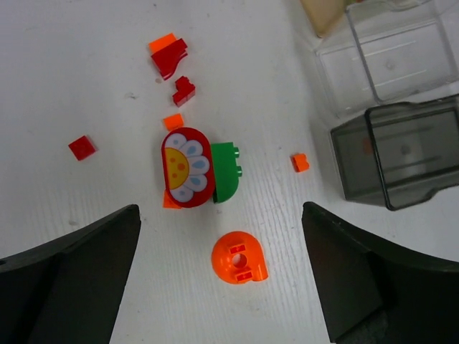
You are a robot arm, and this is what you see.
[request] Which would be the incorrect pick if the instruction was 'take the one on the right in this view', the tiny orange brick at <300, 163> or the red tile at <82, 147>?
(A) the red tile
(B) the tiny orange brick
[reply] A
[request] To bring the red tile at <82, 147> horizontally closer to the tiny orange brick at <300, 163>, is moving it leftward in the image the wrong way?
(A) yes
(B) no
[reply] A
